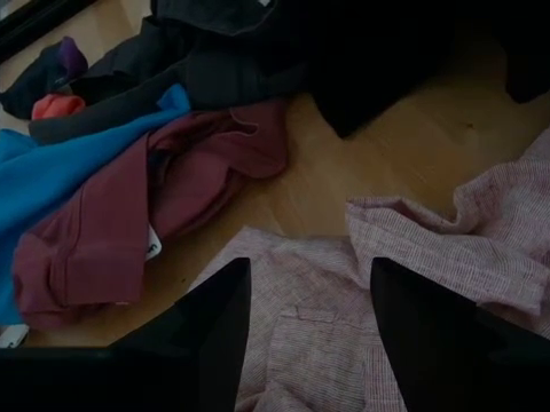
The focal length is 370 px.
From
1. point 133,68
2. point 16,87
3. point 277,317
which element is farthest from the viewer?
point 16,87

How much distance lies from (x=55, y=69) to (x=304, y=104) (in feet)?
0.883

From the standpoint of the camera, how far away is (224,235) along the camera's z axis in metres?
0.279

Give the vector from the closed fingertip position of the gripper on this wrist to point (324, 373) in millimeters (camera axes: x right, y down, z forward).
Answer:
(13, 58, 60)

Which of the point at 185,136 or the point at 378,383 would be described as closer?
the point at 378,383

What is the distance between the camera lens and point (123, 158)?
25.6 cm

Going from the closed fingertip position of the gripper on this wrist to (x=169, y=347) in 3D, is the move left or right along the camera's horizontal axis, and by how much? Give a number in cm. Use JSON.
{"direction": "left", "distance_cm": 2.7}

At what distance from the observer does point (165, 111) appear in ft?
0.918

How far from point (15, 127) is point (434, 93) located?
474 millimetres

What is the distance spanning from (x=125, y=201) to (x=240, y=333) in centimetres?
18.4

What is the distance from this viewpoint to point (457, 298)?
0.256 ft

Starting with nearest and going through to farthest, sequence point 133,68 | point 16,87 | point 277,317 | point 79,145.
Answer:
point 277,317, point 79,145, point 133,68, point 16,87

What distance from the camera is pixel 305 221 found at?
0.864ft

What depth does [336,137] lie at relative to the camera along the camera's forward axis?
0.288 meters

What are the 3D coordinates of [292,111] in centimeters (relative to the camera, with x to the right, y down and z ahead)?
(1.5, -8.0, 31.6)

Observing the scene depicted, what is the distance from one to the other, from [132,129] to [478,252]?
22.9cm

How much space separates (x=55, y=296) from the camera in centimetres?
22.1

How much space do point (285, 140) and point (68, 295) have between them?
0.185 meters

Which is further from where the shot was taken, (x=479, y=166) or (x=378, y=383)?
(x=479, y=166)

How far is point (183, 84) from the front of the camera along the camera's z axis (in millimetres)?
294

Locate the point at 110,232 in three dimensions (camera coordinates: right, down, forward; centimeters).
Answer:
(-10.5, 1.7, 23.6)

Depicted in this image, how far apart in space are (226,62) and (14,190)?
175 mm

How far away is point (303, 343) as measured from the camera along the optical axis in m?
0.183

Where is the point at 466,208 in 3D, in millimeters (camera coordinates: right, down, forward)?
(99, 1, 192)

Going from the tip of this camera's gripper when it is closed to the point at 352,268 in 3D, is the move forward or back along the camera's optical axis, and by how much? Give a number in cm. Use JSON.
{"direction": "forward", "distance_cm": 7.3}

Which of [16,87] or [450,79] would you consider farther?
[16,87]

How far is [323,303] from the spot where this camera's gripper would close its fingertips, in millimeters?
90
